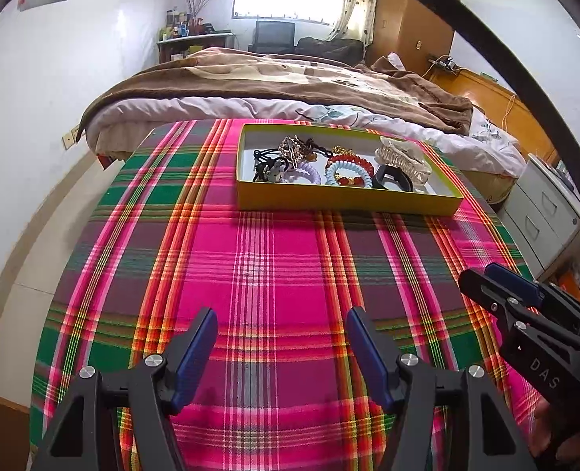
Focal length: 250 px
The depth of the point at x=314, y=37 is 2.009 m.
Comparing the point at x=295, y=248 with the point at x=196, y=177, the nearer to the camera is the point at x=295, y=248.
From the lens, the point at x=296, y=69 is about 1.055 m away.
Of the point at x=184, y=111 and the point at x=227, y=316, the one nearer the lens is the point at x=227, y=316.
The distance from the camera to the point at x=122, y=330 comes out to 0.138 m.
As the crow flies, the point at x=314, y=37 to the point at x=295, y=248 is 2.822 m.
